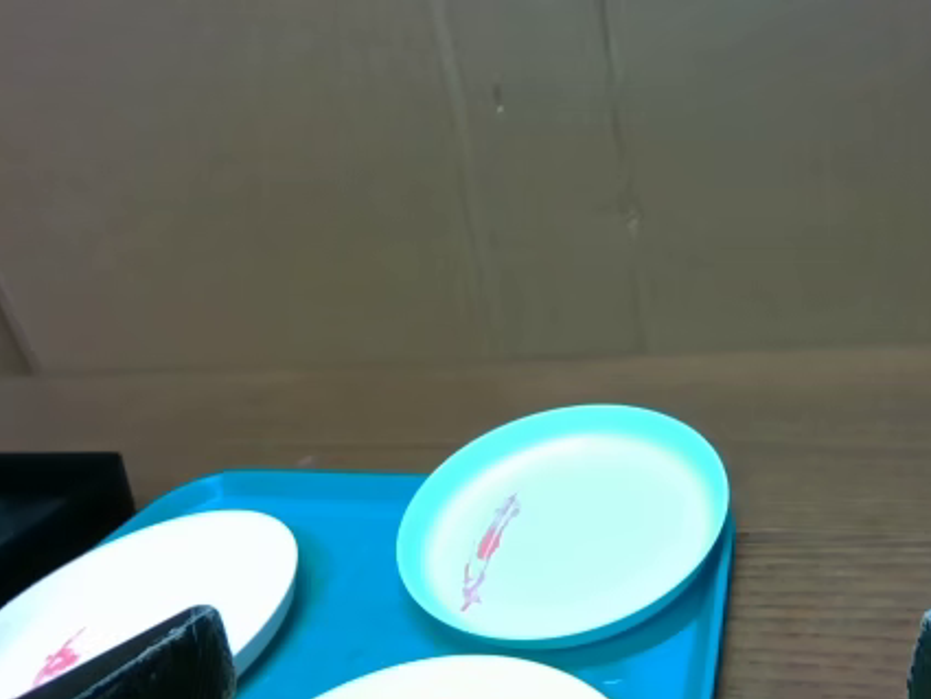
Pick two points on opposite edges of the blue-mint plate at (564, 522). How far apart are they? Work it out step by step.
True size ≈ 18.3 cm
Edges: (398, 569), (728, 486)
Size in the image = sqrt((728 - 398)^2 + (569 - 486)^2) = 340 px
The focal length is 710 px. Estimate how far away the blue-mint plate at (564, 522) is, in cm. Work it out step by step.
Depth = focal length * true size / size in the image = 710 * 18.3 / 340 = 38.2 cm
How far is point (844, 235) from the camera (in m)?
0.560
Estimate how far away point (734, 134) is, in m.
0.552
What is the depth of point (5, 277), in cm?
86.9
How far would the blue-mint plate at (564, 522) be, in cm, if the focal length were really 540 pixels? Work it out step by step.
Depth = focal length * true size / size in the image = 540 * 18.3 / 340 = 29.1 cm
